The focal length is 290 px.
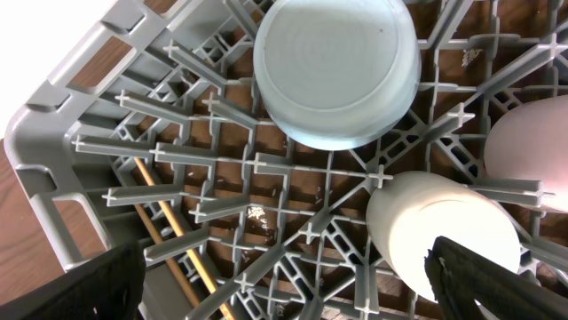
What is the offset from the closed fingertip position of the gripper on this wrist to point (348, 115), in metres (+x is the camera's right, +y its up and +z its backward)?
(0.039, 0.060, -0.073)

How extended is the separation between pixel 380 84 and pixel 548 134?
0.090m

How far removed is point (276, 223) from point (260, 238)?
22mm

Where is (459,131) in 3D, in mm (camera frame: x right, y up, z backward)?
(137, 21, -220)

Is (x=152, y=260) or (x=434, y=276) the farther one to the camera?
(x=152, y=260)

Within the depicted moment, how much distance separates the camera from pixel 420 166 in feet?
0.756

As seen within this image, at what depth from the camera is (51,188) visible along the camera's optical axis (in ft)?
0.788

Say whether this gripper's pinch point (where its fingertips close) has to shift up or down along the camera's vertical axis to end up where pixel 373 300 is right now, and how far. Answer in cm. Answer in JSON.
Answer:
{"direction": "down", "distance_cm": 5.0}

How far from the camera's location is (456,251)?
0.268 ft

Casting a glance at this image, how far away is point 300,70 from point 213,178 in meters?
0.149

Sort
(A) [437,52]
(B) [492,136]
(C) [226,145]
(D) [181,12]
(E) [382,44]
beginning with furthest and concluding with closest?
(C) [226,145]
(D) [181,12]
(A) [437,52]
(B) [492,136]
(E) [382,44]

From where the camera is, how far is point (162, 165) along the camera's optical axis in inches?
11.85

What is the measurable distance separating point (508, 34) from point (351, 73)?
0.448 feet

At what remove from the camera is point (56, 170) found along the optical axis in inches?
9.90

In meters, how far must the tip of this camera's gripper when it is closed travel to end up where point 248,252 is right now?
0.182

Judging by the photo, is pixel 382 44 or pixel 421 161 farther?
pixel 421 161

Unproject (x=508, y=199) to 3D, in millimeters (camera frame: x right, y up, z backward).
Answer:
(130, -23, -163)

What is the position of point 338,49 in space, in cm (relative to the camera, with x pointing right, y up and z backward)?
(3.4, 6.4, -16.8)

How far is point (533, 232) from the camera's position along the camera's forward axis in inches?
7.77

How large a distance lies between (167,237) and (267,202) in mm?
106

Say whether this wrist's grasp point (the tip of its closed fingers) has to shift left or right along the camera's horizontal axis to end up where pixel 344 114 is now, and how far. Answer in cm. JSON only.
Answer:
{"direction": "right", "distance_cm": 3.7}

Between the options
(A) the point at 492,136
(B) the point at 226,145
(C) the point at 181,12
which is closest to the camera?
(A) the point at 492,136

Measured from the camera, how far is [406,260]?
5.62 inches

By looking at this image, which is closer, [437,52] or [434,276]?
[434,276]

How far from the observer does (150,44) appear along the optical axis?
25.4 centimetres

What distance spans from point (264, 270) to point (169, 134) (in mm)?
180

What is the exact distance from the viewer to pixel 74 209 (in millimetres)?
339
